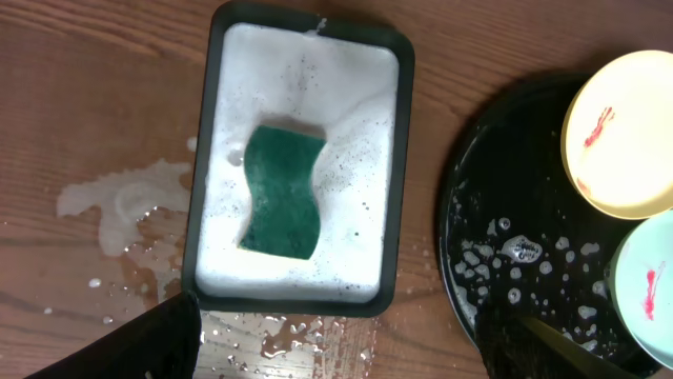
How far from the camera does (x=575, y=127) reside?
379 mm

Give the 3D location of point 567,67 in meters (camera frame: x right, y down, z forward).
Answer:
(0.271, -0.145, 0.403)

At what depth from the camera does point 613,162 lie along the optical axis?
392mm

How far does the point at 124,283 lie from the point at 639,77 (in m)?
0.576

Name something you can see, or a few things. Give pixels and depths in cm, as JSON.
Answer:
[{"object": "sponge dish", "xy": [302, 167], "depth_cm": 31.2}, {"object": "green sponge", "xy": [280, 192], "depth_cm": 30.7}]

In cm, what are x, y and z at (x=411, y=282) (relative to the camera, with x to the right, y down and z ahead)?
(7.6, 9.7, 35.9)

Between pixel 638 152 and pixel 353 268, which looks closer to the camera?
pixel 353 268

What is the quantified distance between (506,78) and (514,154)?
0.289 ft

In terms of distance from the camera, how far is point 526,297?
0.373m

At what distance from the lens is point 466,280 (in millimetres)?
362

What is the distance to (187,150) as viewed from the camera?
0.324 meters

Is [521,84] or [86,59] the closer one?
[86,59]

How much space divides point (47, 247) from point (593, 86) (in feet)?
1.874

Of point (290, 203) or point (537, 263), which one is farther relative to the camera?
point (537, 263)

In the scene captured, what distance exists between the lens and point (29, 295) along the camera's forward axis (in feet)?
0.973

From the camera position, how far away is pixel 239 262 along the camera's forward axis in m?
0.312

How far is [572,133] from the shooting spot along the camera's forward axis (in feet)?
1.233

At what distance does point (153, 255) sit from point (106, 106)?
144 millimetres
